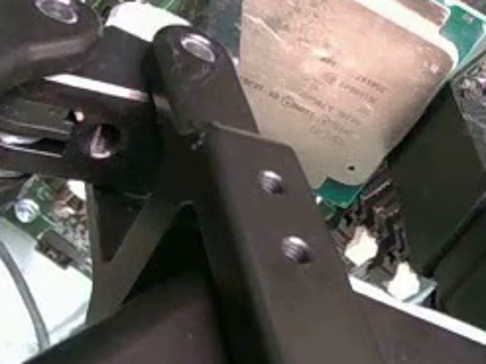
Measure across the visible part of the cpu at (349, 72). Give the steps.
True size ≈ 4.0 cm
Edges: (241, 9), (419, 113)
Size in pixels = √((419 - 241)² + (113 - 9)²) = 206 px
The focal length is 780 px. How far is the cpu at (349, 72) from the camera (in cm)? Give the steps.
Distance = focal length · true size / size in pixels = 780 · 4.0 / 206 = 15.1 cm
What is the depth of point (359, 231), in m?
0.24
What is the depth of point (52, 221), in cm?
25.7
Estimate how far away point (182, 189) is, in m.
0.10
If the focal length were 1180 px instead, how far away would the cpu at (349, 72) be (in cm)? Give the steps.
Distance = focal length · true size / size in pixels = 1180 · 4.0 / 206 = 22.9 cm
